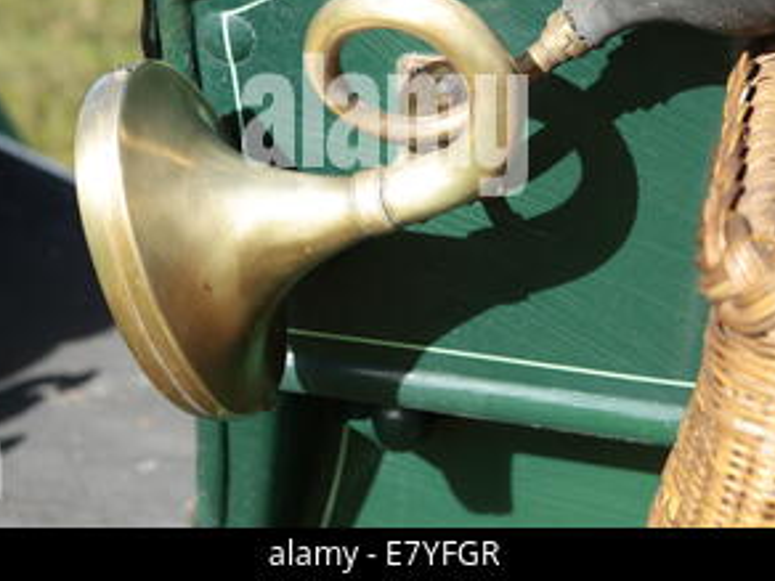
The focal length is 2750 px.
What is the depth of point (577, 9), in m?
1.271
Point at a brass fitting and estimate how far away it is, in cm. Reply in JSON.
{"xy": [553, 46], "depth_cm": 127.5}
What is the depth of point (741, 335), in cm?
111.3
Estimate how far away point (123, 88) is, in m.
1.305
